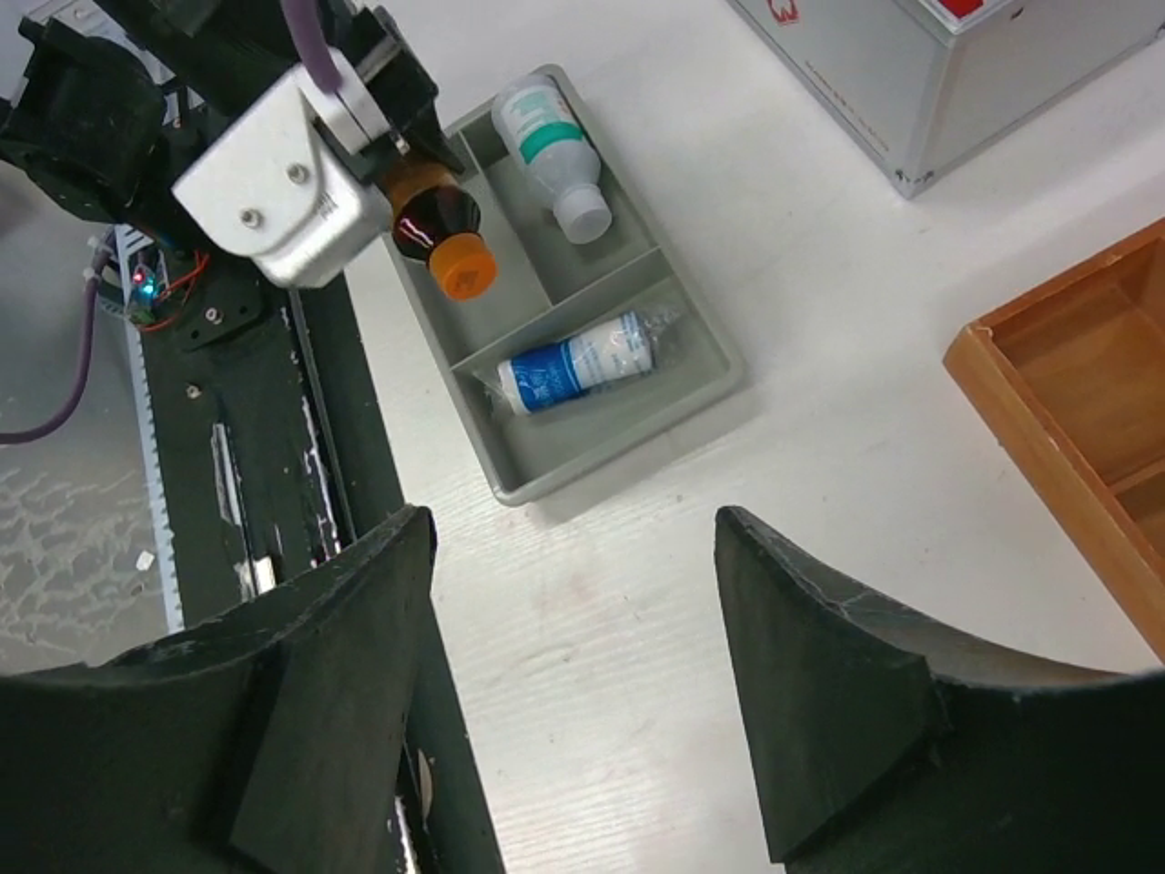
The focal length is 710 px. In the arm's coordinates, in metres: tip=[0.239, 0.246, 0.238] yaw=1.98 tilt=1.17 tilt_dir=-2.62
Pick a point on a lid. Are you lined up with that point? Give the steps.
Lid: at (463, 264)
Where the gripper would land, going straight down: (689, 585)
Gap right in the image ≈ -0.085 m
Gap up in the image ≈ 0.137 m
Image right, in the arm's axes = (cos(yaw), sin(yaw)) = (cos(1.98), sin(1.98)) = (-0.398, 0.917)
Image up, in the arm's axes = (-sin(yaw), cos(yaw)) = (-0.917, -0.398)
Move = gap right * image right + gap up * image up = -0.085 * (-0.398, 0.917) + 0.137 * (-0.917, -0.398) = (-0.092, -0.132) m
New position = tip + move = (0.239, 0.246) + (-0.092, -0.132) = (0.147, 0.114) m
Length of the move = sqrt((-0.092)^2 + (-0.132)^2) = 0.161 m
Lined up (within 0.02 m)? 0.161 >= 0.02, so no
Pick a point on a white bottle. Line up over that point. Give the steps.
White bottle: at (536, 122)
Where the gripper would land, going straight down: (689, 585)
Gap right in the image ≈ -0.071 m
Gap up in the image ≈ 0.254 m
Image right, in the arm's axes = (cos(yaw), sin(yaw)) = (cos(1.98), sin(1.98)) = (-0.398, 0.917)
Image up, in the arm's axes = (-sin(yaw), cos(yaw)) = (-0.917, -0.398)
Move = gap right * image right + gap up * image up = -0.071 * (-0.398, 0.917) + 0.254 * (-0.917, -0.398) = (-0.205, -0.166) m
New position = tip + move = (0.239, 0.246) + (-0.205, -0.166) = (0.034, 0.080) m
Length of the move = sqrt((-0.205)^2 + (-0.166)^2) = 0.264 m
Lined up to begin with (within 0.02 m)? 0.264 >= 0.02, so no
